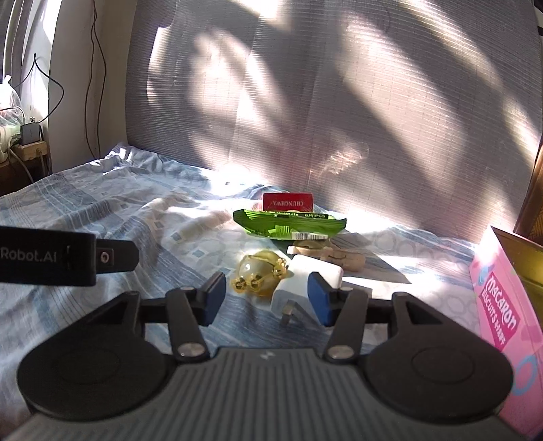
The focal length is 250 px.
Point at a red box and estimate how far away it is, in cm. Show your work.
Position in the image: (288, 202)
Edge pixels: (262, 201), (313, 202)
Span in the image = √((313 − 262)² + (202 − 201)²) = 51 px
Real span ≈ 5.6 cm
Depth = focal length × real span ÷ span in the image = 250 × 5.6 ÷ 51 = 27.5 cm
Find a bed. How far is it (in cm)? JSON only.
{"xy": [101, 203], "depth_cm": 29.4}
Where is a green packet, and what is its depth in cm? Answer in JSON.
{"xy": [288, 223], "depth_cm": 21.1}
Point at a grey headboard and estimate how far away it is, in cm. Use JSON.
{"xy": [305, 101], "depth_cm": 33.7}
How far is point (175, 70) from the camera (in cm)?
39.8
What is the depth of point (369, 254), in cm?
28.5
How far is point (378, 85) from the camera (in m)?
0.283
